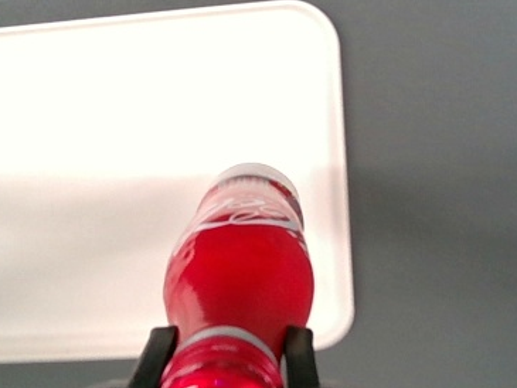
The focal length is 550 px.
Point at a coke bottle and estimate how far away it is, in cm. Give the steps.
Location: (238, 282)
Edges: (168, 321), (285, 330)
Apparent size = √((285 − 168)² + (330 − 321)²) = 117 px
Physical size ≈ 3.3 cm
Distance = focal length × physical size / apparent size = 550 × 3.3 / 117 = 15.5 cm
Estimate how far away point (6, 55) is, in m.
0.400
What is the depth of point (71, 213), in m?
0.426
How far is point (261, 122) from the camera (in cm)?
40.4
